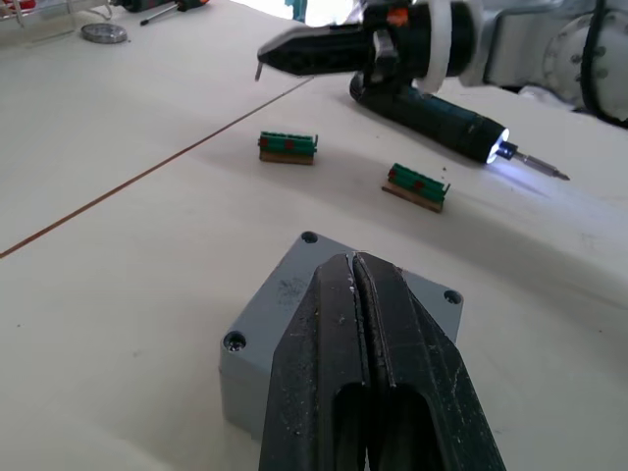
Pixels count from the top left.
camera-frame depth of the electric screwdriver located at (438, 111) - 381 millimeters
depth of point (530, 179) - 372 millimeters
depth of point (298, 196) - 289 millimeters
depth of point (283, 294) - 156 millimeters
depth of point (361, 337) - 67 millimeters
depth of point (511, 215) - 320 millimeters
